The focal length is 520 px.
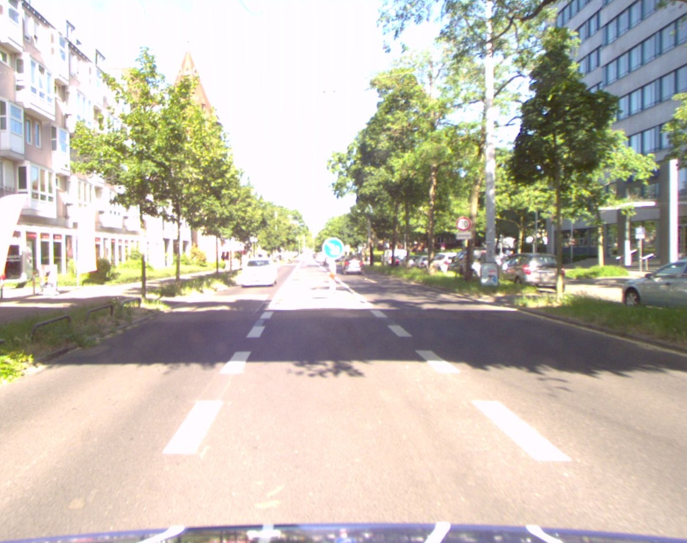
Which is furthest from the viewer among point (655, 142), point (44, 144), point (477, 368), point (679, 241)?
point (655, 142)

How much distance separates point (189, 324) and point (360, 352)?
18.9ft

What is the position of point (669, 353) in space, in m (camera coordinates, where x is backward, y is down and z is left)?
(-9.29, 1.32, -5.13)

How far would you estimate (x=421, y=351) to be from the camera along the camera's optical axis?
29.9ft

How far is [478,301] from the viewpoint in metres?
18.7

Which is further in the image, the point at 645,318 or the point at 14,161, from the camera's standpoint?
the point at 14,161

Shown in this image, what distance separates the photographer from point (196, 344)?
383 inches

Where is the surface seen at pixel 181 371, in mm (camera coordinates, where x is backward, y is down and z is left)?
(-7515, 1499, 2501)

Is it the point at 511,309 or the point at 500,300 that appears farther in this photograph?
the point at 500,300

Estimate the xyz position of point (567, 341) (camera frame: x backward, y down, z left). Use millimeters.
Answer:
(-10735, 1346, -4152)

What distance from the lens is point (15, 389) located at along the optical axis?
6.42 meters

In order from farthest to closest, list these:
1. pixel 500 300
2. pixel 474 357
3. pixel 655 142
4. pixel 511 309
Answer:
pixel 655 142 > pixel 500 300 > pixel 511 309 > pixel 474 357

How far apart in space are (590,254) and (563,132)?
45.8 m

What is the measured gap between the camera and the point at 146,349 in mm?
9306

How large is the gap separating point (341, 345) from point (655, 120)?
4613 cm

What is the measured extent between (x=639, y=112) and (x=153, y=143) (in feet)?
152

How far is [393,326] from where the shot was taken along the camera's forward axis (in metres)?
12.2

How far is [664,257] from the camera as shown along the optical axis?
3988cm

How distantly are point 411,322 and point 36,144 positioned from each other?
24.7 meters

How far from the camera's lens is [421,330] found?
11.7m

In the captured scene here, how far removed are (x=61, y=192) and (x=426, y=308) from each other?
24618 millimetres

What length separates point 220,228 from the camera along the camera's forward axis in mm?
27720

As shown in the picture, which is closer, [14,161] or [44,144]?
[14,161]
